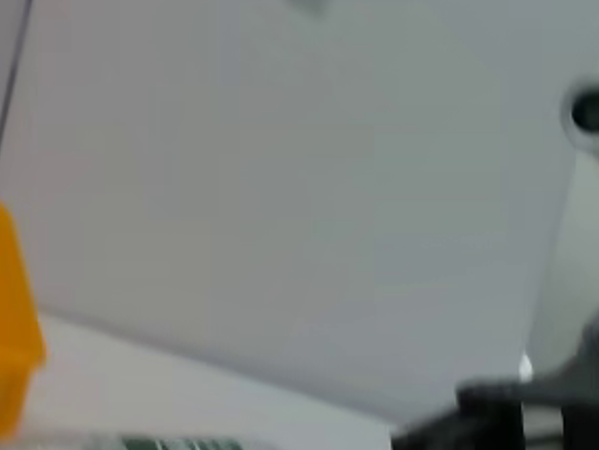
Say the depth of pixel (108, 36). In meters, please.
Its depth is about 0.910m.
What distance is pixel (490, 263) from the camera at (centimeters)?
86.5cm, roughly.
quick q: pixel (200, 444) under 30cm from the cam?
no
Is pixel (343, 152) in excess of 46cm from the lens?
yes
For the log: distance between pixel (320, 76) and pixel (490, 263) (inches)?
~6.8in
